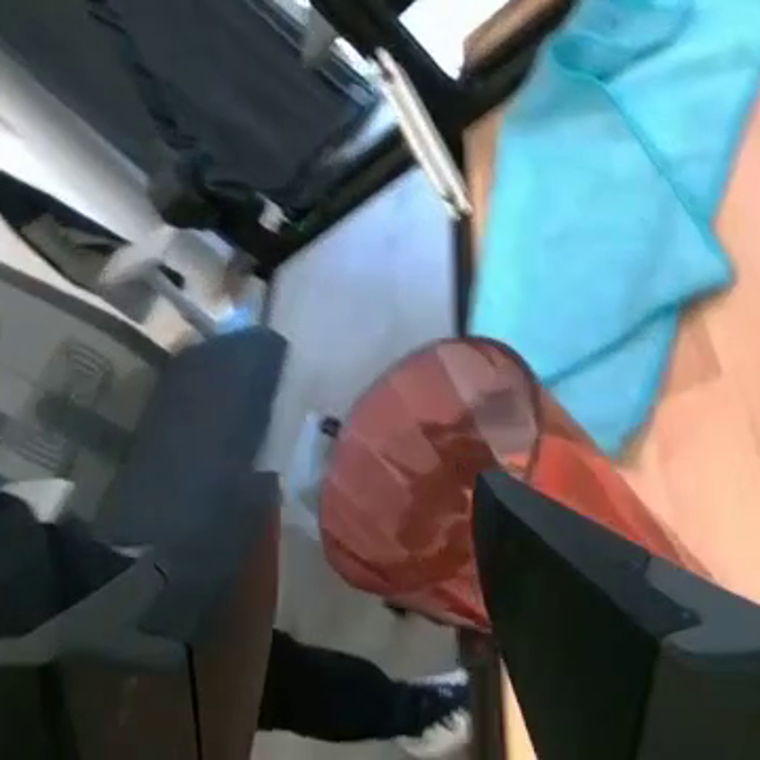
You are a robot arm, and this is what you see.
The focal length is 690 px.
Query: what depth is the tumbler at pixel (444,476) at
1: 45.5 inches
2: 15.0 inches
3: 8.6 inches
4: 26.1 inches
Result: 3
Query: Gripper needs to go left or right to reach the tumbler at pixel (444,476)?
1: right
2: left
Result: 1
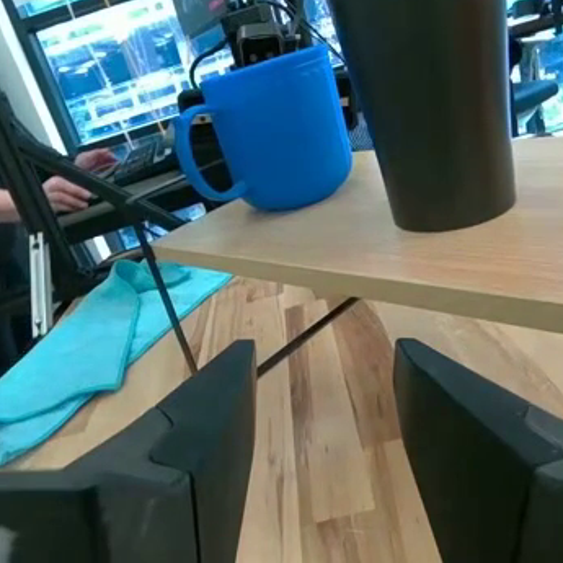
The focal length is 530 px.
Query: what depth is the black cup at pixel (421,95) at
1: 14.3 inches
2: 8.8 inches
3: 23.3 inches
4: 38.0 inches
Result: 2
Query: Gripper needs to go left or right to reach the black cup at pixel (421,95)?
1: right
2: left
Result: 1
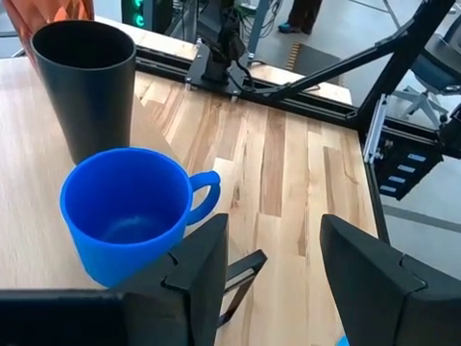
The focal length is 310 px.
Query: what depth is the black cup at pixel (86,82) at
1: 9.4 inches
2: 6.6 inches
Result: 1
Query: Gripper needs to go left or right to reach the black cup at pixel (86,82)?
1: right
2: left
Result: 2
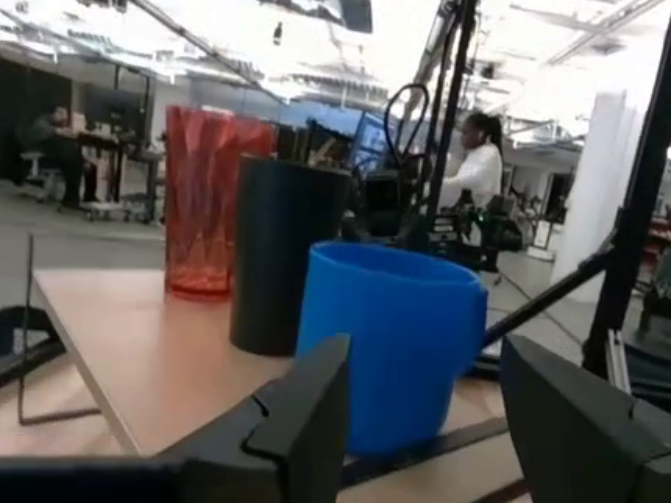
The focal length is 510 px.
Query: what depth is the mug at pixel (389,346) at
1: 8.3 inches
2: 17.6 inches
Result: 1
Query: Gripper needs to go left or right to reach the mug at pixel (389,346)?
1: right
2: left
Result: 2
